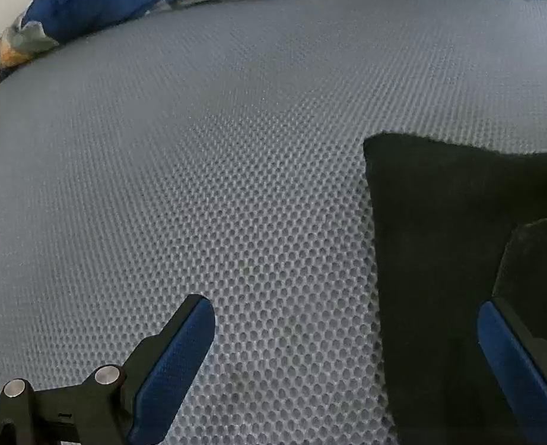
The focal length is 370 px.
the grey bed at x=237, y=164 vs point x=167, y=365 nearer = point x=167, y=365
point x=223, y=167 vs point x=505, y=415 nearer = point x=505, y=415
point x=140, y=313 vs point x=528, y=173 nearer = point x=528, y=173
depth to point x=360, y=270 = 0.191 m
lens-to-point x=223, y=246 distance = 0.216 m
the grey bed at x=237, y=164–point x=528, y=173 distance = 0.183 m
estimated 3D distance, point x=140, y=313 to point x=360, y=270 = 0.129 m
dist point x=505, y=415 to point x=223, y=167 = 0.222 m
